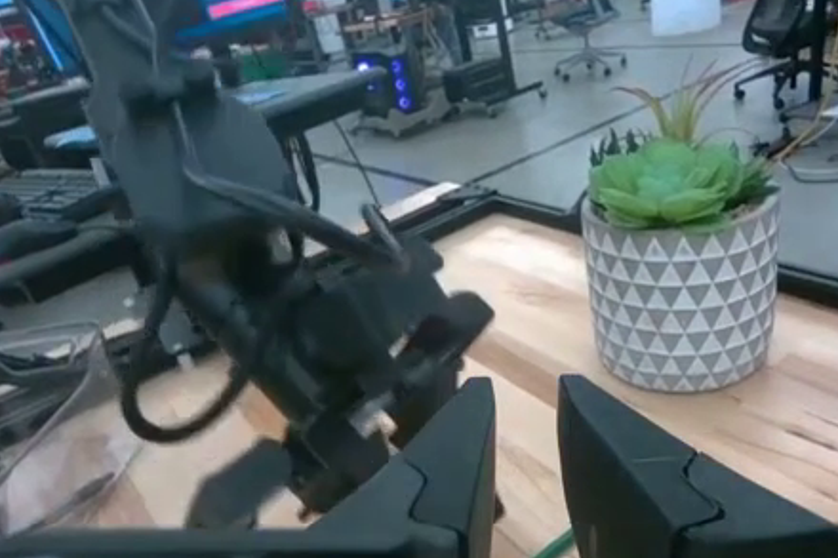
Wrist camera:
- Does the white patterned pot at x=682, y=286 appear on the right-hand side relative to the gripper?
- yes
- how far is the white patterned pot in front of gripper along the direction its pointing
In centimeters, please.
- approx. 27.6 cm
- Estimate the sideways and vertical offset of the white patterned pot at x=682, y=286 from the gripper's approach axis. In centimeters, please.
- right 12.7 cm; down 8.2 cm
